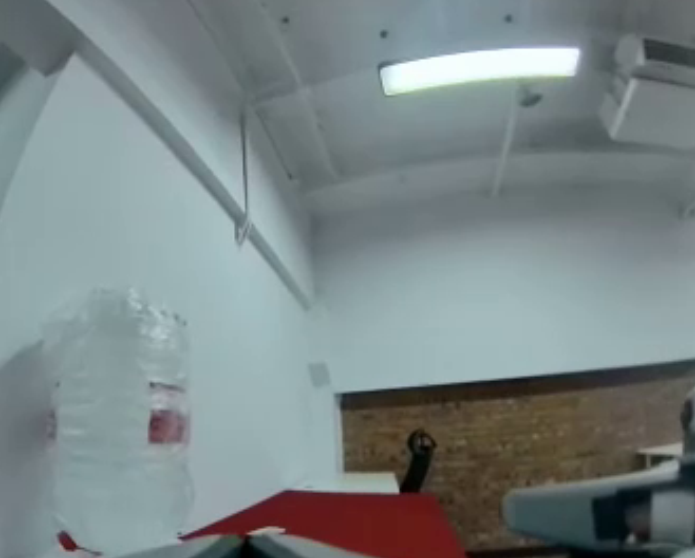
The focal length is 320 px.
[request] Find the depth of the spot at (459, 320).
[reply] ~8.3 ft
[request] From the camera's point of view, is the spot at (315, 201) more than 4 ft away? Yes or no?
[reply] Yes
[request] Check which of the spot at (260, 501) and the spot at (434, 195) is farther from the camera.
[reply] The spot at (434, 195)
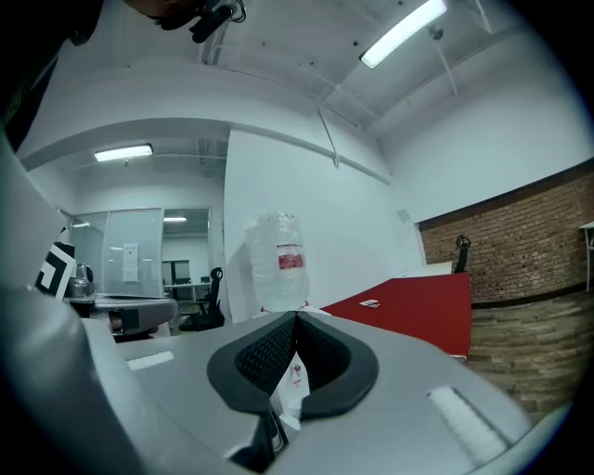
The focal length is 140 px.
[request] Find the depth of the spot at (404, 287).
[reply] ~3.0 ft
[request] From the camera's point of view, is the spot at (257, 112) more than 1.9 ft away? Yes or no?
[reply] Yes
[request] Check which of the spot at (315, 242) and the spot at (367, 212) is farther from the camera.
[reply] The spot at (367, 212)
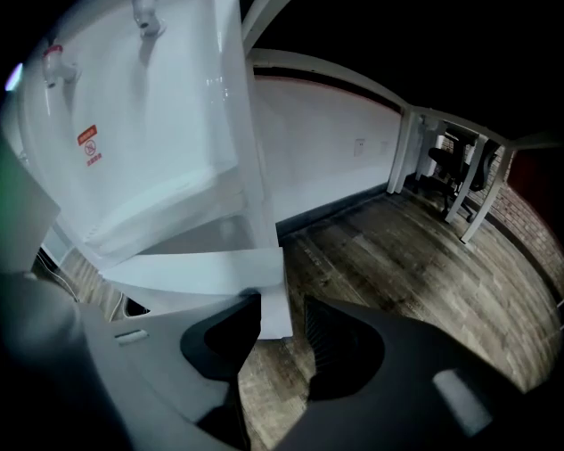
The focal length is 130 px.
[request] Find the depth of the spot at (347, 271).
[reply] ~1.6 ft
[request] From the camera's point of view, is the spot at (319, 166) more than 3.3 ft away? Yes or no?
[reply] No
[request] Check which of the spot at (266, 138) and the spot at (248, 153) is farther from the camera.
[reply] The spot at (266, 138)
